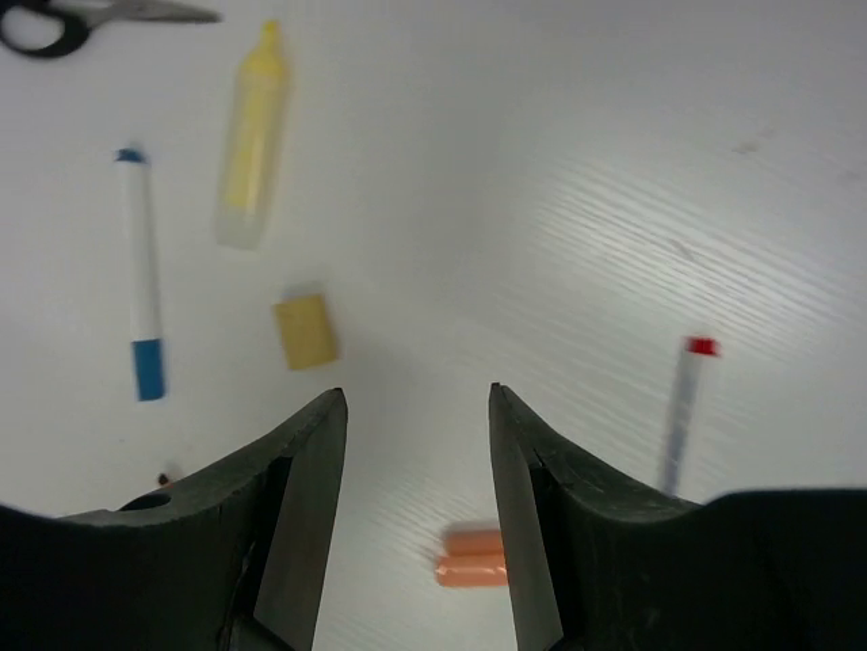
The side offset from the fingertips to the yellow block works out to 0.06 m left.
Measured along the approach axis, the fingertips are short of the yellow block by 0.08 m.
